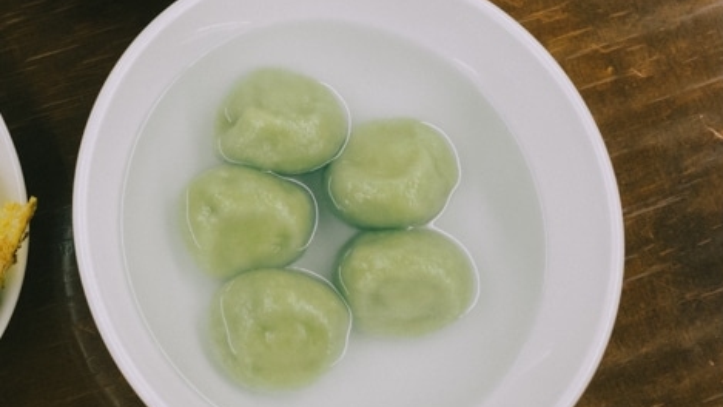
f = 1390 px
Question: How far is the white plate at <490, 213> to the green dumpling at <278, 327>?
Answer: ~2.8 inches

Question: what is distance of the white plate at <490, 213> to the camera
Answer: ~15.5 inches

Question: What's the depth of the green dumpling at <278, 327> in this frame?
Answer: ~14.2 inches

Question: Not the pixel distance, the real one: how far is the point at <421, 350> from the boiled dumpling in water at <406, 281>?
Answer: ~1.0 inches

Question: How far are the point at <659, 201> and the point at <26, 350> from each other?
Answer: ~7.1 inches

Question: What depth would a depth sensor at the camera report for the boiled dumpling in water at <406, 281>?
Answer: ~14.6 inches

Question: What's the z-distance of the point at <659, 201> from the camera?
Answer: ~15.6 inches

